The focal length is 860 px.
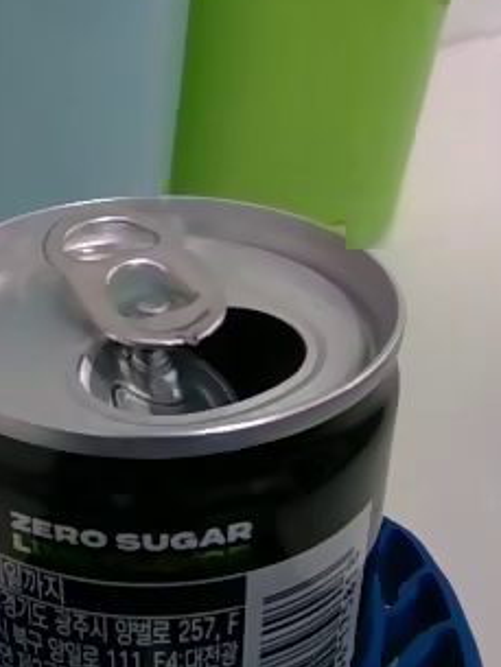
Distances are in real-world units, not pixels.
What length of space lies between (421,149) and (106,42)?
33.7 centimetres

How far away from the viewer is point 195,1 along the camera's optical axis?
332 millimetres

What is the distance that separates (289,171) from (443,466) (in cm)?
14.3

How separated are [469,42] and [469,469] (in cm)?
55.1

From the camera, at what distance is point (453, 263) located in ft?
1.417

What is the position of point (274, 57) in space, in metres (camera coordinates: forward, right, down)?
(0.343, 0.010, -0.112)

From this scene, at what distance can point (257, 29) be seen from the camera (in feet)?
1.102

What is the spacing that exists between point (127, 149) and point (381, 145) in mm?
151

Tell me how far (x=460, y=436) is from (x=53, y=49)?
0.643ft

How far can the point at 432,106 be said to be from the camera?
24.16 inches

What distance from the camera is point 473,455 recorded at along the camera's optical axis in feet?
1.035

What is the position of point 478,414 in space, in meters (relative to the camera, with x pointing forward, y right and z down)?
(0.335, 0.084, 0.029)

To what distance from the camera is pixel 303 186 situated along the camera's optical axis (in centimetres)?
38.1

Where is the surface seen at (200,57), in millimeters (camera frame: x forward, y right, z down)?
(345, -21, -114)

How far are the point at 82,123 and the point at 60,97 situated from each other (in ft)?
0.041

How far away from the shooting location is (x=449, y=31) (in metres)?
0.727

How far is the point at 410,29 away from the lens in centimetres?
35.9

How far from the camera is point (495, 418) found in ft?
1.094
